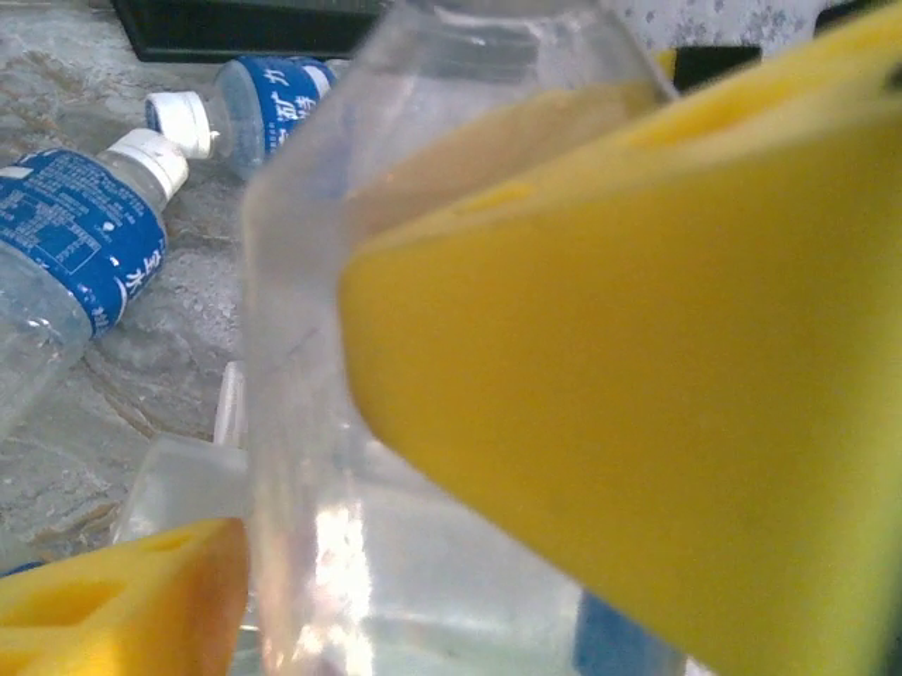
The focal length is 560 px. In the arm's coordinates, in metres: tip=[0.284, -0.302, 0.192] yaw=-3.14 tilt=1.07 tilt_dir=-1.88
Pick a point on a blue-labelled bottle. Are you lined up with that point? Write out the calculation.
Blue-labelled bottle: at (264, 95)
Where the gripper would land if it went straight down: (259, 619)
Gap right in the image ~ -0.053 m
Gap up in the image ~ 0.218 m
Image right, in the arm's axes = (cos(yaw), sin(yaw)) = (cos(-3.14), sin(-3.14)) = (-1.000, -0.002)
Image up, in the arm's axes = (-sin(yaw), cos(yaw)) = (0.002, -1.000)
Move = gap right * image right + gap up * image up = -0.053 * (-1.000, -0.002) + 0.218 * (0.002, -1.000) = (0.053, -0.218) m
Goal = tip + move = (0.284, -0.302) + (0.053, -0.218) = (0.337, -0.520) m
Length of the move = sqrt(0.053**2 + (-0.218)**2) = 0.224 m
Lined up (within 0.02 m)? 0.224 >= 0.02, so no
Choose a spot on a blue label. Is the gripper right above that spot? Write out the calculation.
Blue label: at (71, 214)
Where the gripper would land if it went straight down: (259, 619)
Gap right in the image ~ -0.101 m
Gap up in the image ~ 0.120 m
Image right, in the arm's axes = (cos(yaw), sin(yaw)) = (cos(-3.14), sin(-3.14)) = (-1.000, -0.002)
Image up, in the arm's axes = (-sin(yaw), cos(yaw)) = (0.002, -1.000)
Move = gap right * image right + gap up * image up = -0.101 * (-1.000, -0.002) + 0.120 * (0.002, -1.000) = (0.101, -0.120) m
Goal = tip + move = (0.284, -0.302) + (0.101, -0.120) = (0.385, -0.422) m
Length of the move = sqrt(0.101**2 + (-0.120)**2) = 0.157 m
Lined up (within 0.02 m)? 0.157 >= 0.02, so no
